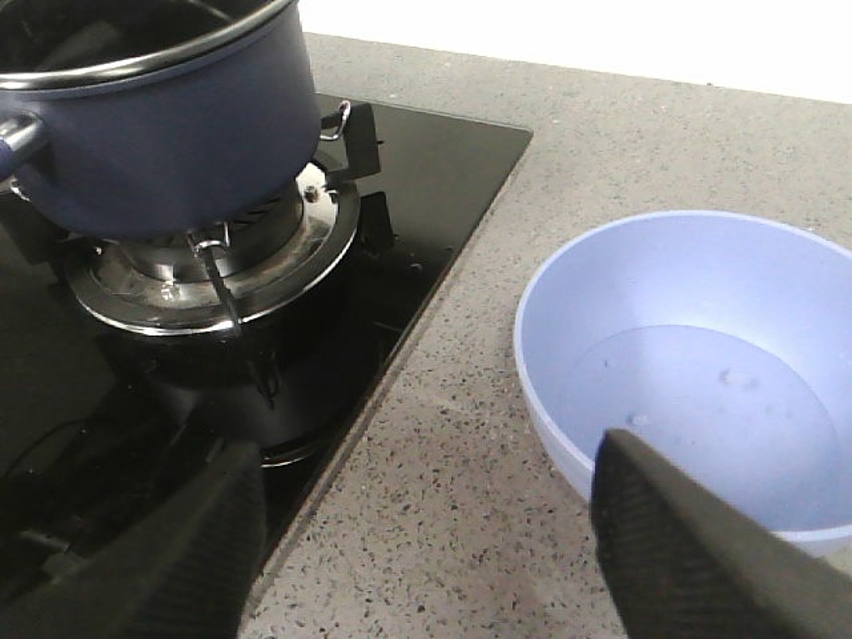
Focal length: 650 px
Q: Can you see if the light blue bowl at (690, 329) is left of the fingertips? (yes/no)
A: No.
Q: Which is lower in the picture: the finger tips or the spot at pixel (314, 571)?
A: The spot at pixel (314, 571).
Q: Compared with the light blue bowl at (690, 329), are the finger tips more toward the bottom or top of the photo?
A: Bottom.
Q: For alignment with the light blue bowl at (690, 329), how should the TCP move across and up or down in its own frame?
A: 5.0 inches to the right; 2.0 inches down.
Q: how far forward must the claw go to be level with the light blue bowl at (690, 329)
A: 7.4 inches.
